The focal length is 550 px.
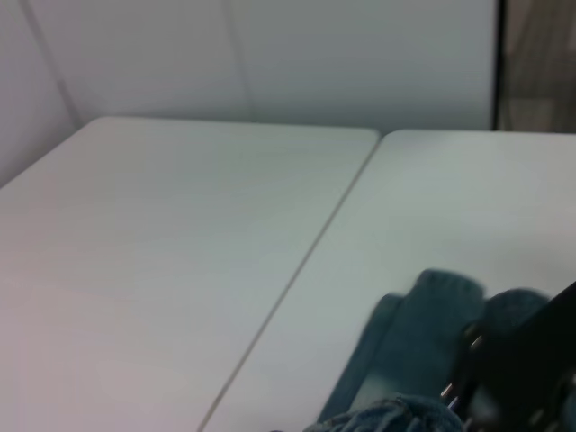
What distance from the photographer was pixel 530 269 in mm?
545

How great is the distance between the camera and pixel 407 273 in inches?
22.75

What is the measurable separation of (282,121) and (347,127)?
11.6cm

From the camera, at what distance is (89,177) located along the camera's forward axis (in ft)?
2.979

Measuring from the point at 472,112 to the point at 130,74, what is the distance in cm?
58.6

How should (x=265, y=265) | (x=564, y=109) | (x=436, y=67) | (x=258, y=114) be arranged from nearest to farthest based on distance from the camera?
(x=265, y=265) < (x=436, y=67) < (x=258, y=114) < (x=564, y=109)

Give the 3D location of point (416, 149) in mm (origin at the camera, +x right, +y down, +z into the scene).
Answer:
(185, -95, 759)

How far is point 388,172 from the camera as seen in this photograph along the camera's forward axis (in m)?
0.731

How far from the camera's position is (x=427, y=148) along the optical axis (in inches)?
29.69

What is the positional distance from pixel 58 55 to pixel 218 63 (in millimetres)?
339

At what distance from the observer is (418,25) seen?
2.402 ft

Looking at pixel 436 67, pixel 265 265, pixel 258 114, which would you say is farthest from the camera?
pixel 258 114

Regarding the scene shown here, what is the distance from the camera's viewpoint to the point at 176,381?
53.2 cm

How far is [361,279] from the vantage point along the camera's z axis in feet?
1.923

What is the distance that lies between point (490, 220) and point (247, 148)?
40.2cm

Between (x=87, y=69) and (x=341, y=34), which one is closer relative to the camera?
(x=341, y=34)

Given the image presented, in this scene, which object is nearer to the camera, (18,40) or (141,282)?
(141,282)

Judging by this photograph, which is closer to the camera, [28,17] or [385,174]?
[385,174]

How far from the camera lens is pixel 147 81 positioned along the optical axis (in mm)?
982

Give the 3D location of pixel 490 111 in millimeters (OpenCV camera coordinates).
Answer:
(290, -149, 767)

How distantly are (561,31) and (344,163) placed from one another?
1.881m

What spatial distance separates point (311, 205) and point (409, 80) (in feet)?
0.793

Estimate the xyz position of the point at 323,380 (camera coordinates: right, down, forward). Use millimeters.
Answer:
(38, 146, 496)
